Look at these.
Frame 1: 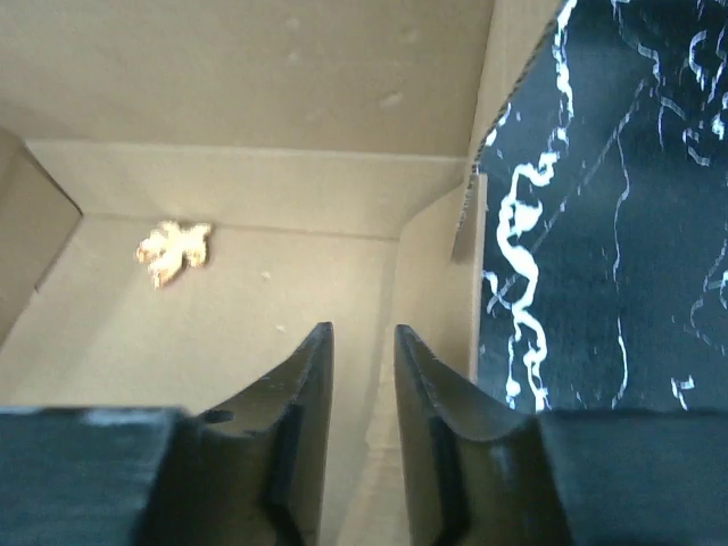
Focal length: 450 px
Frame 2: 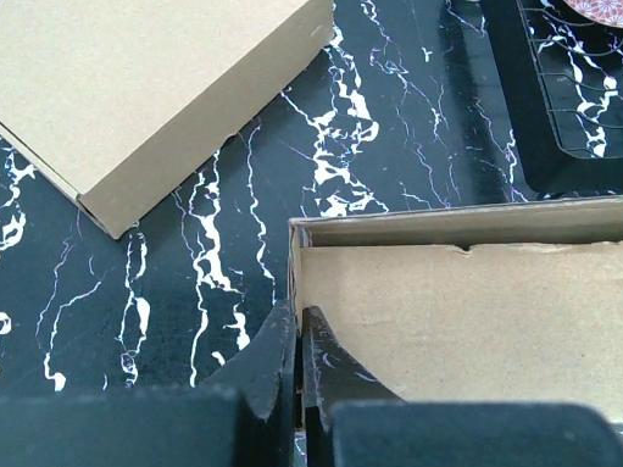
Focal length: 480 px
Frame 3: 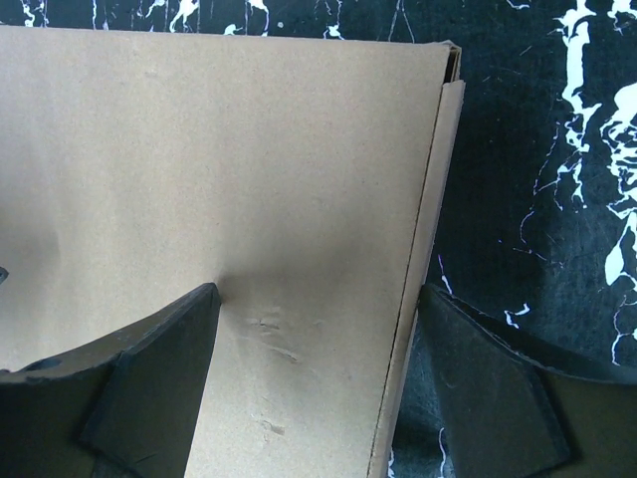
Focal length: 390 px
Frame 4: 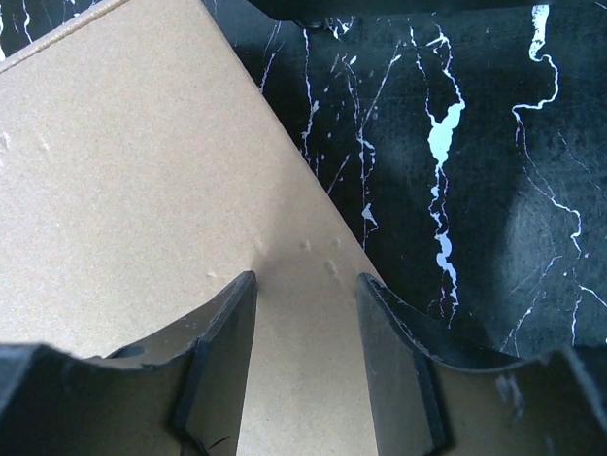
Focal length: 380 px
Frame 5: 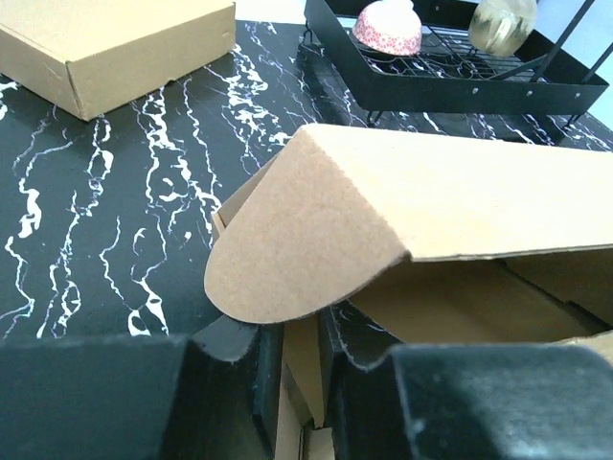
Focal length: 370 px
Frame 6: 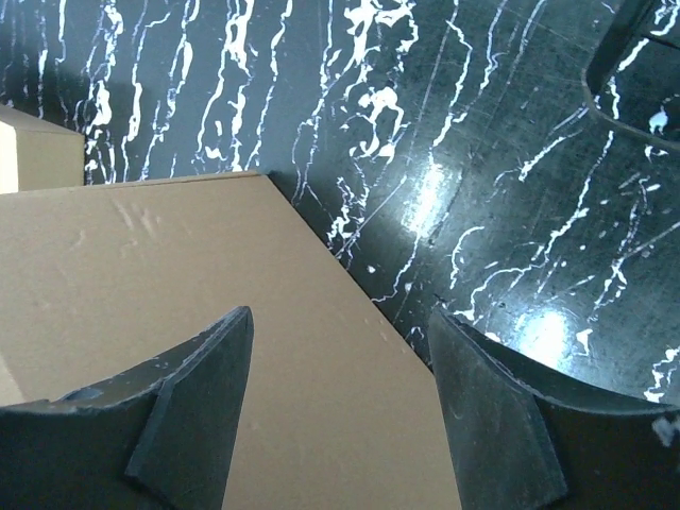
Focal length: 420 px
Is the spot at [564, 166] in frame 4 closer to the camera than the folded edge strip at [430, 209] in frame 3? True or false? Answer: false
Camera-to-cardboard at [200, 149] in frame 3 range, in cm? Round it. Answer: 15 cm
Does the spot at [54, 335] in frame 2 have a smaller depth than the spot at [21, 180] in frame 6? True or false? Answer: true
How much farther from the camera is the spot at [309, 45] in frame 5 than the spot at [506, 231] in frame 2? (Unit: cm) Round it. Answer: 42 cm
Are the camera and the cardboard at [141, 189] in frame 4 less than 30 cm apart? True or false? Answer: true
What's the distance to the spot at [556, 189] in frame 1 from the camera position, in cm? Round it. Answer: 26 cm
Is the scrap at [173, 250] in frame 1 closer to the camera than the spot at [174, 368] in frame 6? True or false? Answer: false
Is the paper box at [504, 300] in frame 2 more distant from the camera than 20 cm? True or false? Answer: false
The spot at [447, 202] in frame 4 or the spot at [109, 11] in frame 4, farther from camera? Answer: the spot at [447, 202] in frame 4
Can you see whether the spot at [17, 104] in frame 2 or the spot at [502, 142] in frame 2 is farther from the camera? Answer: the spot at [502, 142] in frame 2
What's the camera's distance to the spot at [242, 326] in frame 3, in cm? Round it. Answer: 15 cm
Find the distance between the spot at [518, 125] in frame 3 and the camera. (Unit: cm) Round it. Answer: 16 cm
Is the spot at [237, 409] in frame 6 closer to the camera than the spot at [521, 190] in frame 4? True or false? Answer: true
